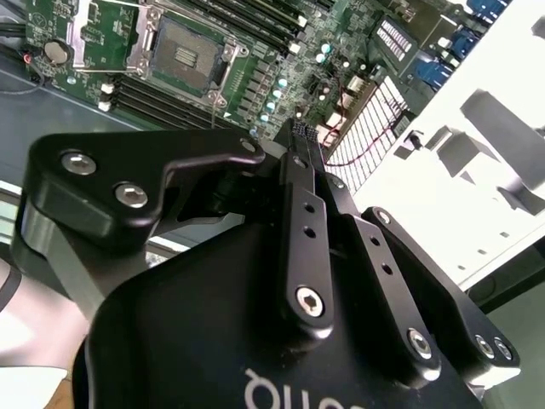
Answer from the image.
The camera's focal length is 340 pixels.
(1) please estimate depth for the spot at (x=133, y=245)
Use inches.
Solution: 3.0 in.
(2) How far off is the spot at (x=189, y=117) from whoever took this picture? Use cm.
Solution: I'd estimate 35.5 cm.
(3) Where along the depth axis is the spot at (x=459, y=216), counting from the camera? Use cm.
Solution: It's roughly 44.7 cm from the lens.
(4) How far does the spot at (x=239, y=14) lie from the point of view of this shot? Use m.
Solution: The depth is 0.292 m.
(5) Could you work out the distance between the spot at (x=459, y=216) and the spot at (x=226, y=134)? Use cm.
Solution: It comes to 42.7 cm.
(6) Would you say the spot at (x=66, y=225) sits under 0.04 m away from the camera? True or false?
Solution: False.
